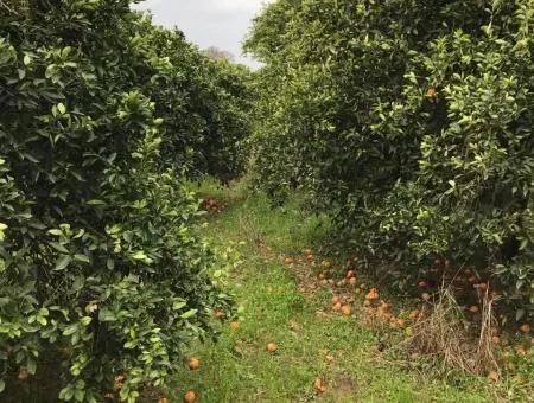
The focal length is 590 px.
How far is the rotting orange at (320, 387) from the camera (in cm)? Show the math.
Opposite edges: (318, 378), (318, 394)
Actual size ≈ 13.6 cm
Size in the image = 394 − 378 = 16 px
Depth = focal length × actual size / size in the image = 590 × 13.6 / 16 = 501.5 cm
